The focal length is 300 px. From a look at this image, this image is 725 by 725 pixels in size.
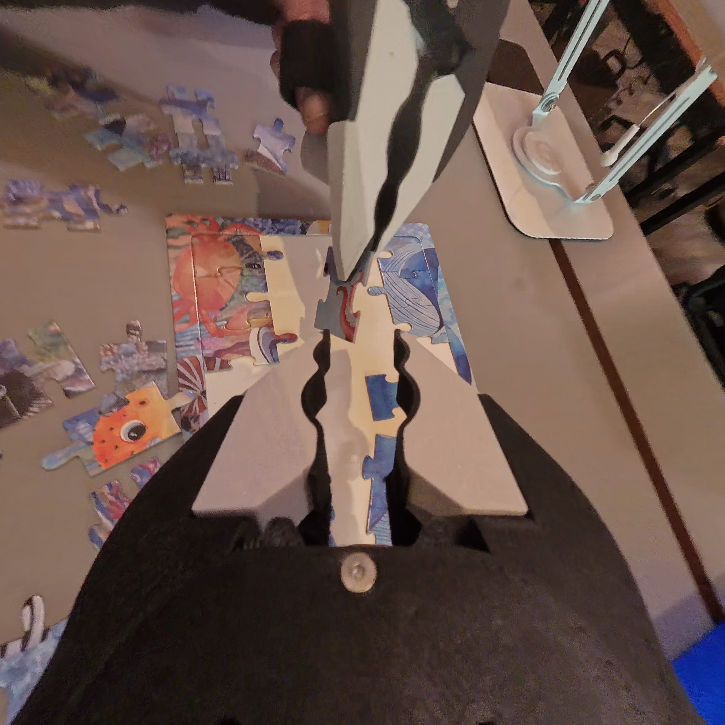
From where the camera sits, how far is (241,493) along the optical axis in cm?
6.5

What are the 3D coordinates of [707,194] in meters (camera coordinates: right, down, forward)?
(1.482, -0.721, 1.307)

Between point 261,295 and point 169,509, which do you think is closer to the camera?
point 169,509

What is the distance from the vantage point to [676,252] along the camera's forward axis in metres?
1.937

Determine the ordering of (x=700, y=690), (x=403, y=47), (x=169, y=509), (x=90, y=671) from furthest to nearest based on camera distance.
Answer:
(x=700, y=690)
(x=403, y=47)
(x=169, y=509)
(x=90, y=671)

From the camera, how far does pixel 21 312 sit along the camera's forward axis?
176mm

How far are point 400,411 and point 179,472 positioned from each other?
0.173 m

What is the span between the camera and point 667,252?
190.3 cm

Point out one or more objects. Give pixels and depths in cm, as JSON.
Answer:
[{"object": "red tentacle", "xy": [341, 310], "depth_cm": 16.3}]

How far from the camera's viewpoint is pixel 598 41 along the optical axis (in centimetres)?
189.4

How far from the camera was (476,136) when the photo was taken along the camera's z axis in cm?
35.4

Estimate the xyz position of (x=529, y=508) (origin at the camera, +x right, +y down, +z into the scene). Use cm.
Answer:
(3.5, 3.0, 6.3)

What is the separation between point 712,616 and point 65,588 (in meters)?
0.466

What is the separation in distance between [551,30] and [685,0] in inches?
99.96

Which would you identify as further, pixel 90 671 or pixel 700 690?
pixel 700 690

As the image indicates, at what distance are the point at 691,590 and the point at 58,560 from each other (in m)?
0.453

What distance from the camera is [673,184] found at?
6.710 ft

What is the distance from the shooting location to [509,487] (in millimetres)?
67
